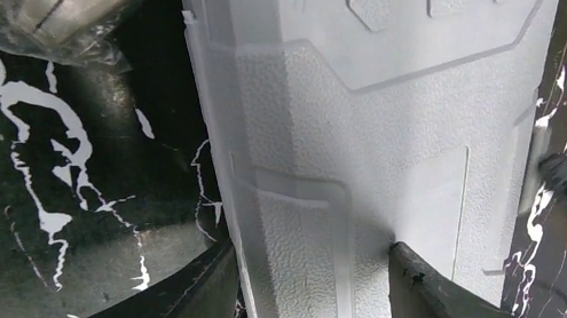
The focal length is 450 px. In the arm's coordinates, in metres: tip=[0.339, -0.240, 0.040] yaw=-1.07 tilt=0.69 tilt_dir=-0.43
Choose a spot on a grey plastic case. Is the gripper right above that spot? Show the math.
Grey plastic case: at (368, 49)
Spot straight below the gripper: (309, 251)
Gap right in the picture ≈ 0.005 m
Gap up in the picture ≈ 0.067 m
Picture right, in the arm's axes = (cos(yaw), sin(yaw)) = (cos(-1.07), sin(-1.07)) = (0.480, -0.877)
Picture up, in the arm's axes = (-sin(yaw), cos(yaw)) = (0.877, 0.480)
Move = gap right · picture right + gap up · picture up = 0.005 · (0.480, -0.877) + 0.067 · (0.877, 0.480) = (0.061, 0.028) m
New position = tip + move = (0.339, -0.240) + (0.061, 0.028) = (0.400, -0.212) m
Length of the move = √(0.061² + 0.028²) = 0.067 m
Lined up (within 0.02 m)? 0.067 ≥ 0.02, so no
